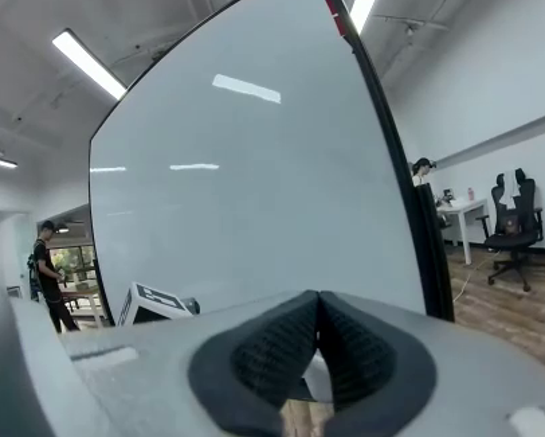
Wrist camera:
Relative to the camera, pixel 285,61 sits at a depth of 31 cm.
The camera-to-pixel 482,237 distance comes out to 185 cm.
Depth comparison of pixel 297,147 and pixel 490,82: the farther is pixel 490,82.
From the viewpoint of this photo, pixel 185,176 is 44 cm away.
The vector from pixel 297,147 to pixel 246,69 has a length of 21 cm.
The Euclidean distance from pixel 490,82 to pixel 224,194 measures 284 cm.
